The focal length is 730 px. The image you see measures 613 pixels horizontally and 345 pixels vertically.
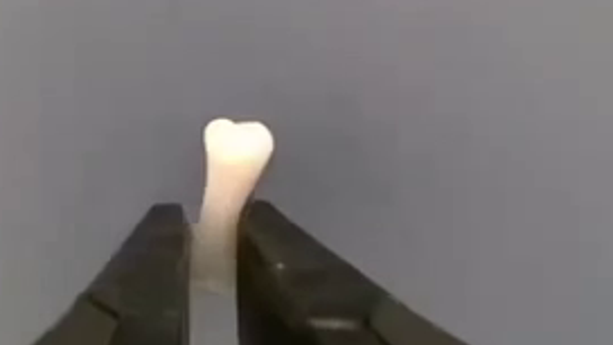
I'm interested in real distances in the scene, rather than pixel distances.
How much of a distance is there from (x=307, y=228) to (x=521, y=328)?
41 millimetres

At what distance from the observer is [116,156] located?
11.9 centimetres

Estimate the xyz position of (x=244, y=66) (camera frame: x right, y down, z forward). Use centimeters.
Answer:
(-1.0, -1.7, 11.9)

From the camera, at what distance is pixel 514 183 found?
0.430 feet

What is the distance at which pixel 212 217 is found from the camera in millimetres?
114

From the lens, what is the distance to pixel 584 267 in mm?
137

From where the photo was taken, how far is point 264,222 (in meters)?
0.099

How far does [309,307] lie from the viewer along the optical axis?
7.6cm

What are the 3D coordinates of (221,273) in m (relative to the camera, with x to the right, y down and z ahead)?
(-0.013, 0.016, 0.116)

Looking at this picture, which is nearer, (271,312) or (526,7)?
(271,312)

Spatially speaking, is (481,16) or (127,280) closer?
(127,280)

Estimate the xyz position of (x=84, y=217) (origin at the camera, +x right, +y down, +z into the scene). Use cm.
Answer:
(-3.7, 0.8, 12.0)

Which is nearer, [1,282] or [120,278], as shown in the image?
[120,278]

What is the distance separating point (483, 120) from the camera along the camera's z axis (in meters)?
0.128

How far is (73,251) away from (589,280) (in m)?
0.087

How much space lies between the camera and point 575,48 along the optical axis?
12.7 cm

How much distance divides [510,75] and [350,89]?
25 millimetres

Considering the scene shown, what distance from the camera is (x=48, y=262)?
12.1cm

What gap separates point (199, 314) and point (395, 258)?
3.4 centimetres

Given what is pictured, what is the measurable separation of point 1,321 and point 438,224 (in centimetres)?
7.6
